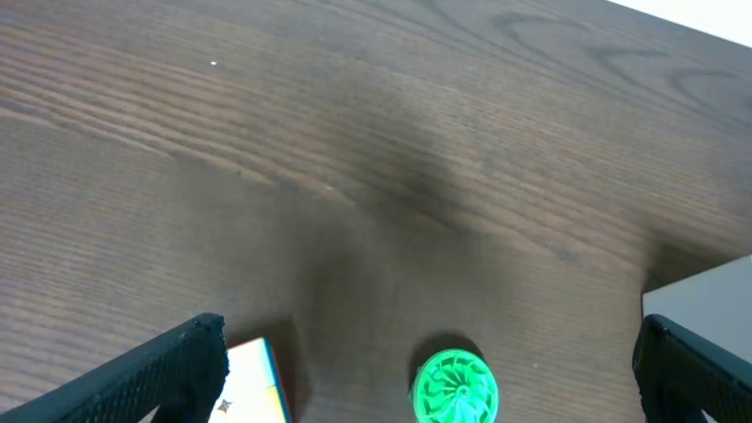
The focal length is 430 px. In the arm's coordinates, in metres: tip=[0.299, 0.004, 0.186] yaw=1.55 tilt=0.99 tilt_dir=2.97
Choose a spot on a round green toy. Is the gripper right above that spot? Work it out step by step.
Round green toy: at (455, 388)
Going straight down, the gripper lands at: (350, 394)
Gap right in the image ≈ 0.059 m
Gap up in the image ≈ 0.003 m
Image right, in the arm's axes = (cos(yaw), sin(yaw)) = (cos(1.55), sin(1.55)) = (0.021, 1.000)
Image up, in the arm's axes = (-sin(yaw), cos(yaw)) = (-1.000, 0.021)
Move = gap right × image right + gap up × image up = 0.059 × (0.021, 1.000) + 0.003 × (-1.000, 0.021) = (-0.002, 0.059) m
New position = tip + move = (0.299, 0.004) + (-0.002, 0.059) = (0.297, 0.063) m
Distance to move = √((-0.002)² + 0.059²) = 0.059 m
Lined up (within 0.02 m)? 0.059 ≥ 0.02, so no
